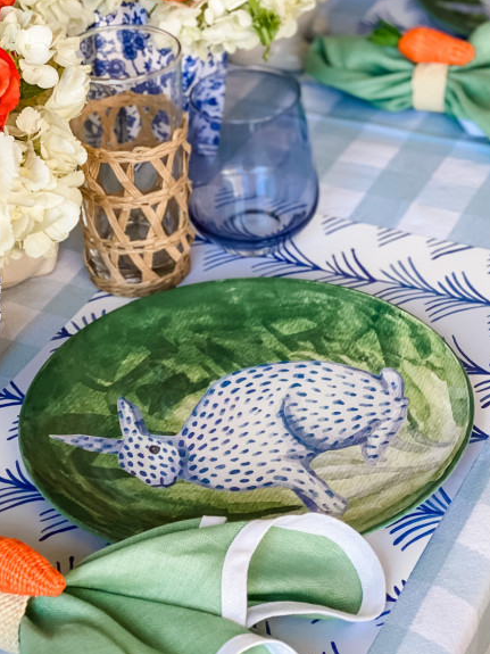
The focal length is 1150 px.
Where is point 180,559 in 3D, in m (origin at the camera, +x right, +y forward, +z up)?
(-0.04, 0.68, -0.14)

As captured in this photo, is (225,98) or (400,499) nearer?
(400,499)

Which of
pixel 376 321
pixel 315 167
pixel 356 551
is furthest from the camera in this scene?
pixel 315 167

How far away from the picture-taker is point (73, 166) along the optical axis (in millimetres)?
791

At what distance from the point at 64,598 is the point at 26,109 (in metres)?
0.33

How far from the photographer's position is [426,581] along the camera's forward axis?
72cm

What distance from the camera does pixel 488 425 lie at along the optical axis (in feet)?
2.69

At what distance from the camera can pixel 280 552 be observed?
27.4 inches

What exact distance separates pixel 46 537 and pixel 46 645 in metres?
0.13

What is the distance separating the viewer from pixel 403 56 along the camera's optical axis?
3.78ft

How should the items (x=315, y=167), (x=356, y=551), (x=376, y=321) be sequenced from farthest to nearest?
(x=315, y=167)
(x=376, y=321)
(x=356, y=551)

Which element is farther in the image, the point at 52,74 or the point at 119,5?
the point at 119,5

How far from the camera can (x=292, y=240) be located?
3.32 ft

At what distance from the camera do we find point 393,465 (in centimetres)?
79

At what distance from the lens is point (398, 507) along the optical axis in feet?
2.45

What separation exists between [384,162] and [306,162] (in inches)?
6.7

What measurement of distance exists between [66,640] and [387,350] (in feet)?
1.10

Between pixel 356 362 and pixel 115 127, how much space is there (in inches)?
11.7

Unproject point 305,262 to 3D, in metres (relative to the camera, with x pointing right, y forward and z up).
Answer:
(0.05, 0.99, 0.06)

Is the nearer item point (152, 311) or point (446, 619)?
point (446, 619)

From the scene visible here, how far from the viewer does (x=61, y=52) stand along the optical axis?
2.62ft

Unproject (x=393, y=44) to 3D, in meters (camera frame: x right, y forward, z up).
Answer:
(0.15, 1.17, 0.29)

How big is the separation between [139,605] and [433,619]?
18 centimetres
